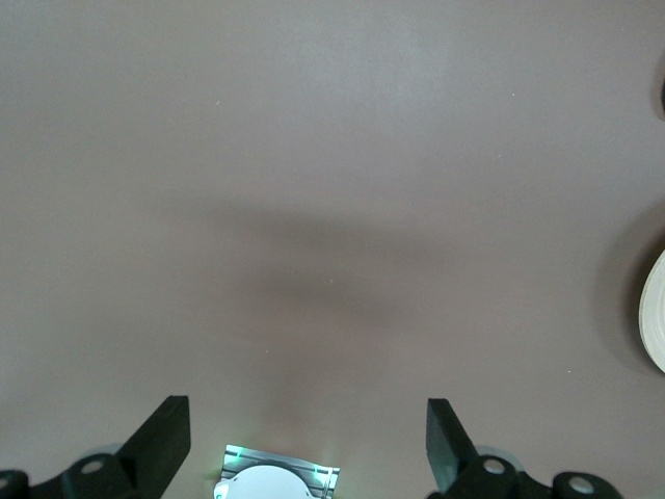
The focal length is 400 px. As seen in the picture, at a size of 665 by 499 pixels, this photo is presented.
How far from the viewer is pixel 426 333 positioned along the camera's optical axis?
598 mm

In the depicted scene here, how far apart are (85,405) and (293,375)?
1.172 ft

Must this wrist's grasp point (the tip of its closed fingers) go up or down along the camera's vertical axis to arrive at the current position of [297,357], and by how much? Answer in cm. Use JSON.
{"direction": "down", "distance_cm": 9.6}

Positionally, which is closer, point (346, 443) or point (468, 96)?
point (468, 96)

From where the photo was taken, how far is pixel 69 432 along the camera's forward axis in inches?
26.86

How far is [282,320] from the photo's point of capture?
23.68 inches

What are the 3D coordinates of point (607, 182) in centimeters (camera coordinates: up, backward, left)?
(9.4, -52.3, -35.6)

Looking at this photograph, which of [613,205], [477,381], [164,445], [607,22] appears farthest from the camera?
[477,381]

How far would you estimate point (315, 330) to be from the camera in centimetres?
60.3

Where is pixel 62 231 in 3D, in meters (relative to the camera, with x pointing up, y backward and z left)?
(0.033, -0.575, 0.393)

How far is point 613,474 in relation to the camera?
2.162 ft

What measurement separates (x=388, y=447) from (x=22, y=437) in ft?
2.055

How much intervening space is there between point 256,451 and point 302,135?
1.706ft

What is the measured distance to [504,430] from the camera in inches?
25.34

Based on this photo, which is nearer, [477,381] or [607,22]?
[607,22]

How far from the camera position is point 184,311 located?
1.981 ft

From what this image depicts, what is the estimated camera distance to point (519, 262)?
560 mm

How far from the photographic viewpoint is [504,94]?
49.6cm

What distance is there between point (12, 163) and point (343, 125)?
0.456 meters

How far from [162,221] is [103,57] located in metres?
0.217

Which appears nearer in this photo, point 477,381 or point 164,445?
point 164,445

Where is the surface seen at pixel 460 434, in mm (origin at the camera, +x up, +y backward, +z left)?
(-55, -123, -38)

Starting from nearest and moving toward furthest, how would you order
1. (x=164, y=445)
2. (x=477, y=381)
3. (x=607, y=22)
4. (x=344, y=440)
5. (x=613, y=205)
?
(x=164, y=445) < (x=607, y=22) < (x=613, y=205) < (x=477, y=381) < (x=344, y=440)

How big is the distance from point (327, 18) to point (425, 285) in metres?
0.368

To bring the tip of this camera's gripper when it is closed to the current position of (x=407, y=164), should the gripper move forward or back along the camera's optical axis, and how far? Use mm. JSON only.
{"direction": "forward", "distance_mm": 362}

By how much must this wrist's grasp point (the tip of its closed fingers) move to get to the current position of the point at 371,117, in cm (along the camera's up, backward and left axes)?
(23.5, -34.6, -5.6)

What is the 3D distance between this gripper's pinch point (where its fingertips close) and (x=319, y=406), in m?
0.514
